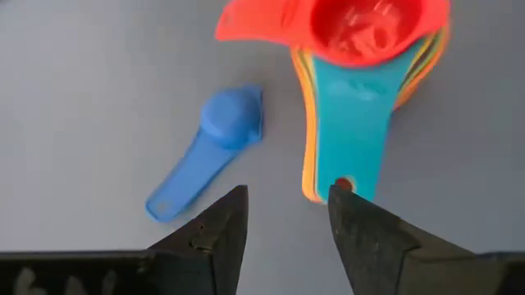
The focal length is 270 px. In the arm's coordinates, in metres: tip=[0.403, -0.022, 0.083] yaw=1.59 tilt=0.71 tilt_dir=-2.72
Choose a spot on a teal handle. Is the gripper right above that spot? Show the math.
Teal handle: pixel (349, 167)
Where the gripper would land: (319, 210)
Offset right in the image ≈ 0.023 m
Offset up in the image ≈ 0.018 m
Image right, in the arm's axes = (cos(yaw), sin(yaw)) = (cos(1.59), sin(1.59)) = (-0.019, 1.000)
Image up, in the arm's axes = (-sin(yaw), cos(yaw)) = (-1.000, -0.019)
Move = offset right * image right + offset up * image up = 0.023 * (-0.019, 1.000) + 0.018 * (-1.000, -0.019) = (-0.018, 0.023) m
Target = tip + move = (0.403, -0.022) + (-0.018, 0.023) = (0.385, 0.001) m
Distance to move = sqrt((-0.018)^2 + 0.023^2) = 0.029 m
Lined up (within 0.02 m)? 0.029 >= 0.02, so no
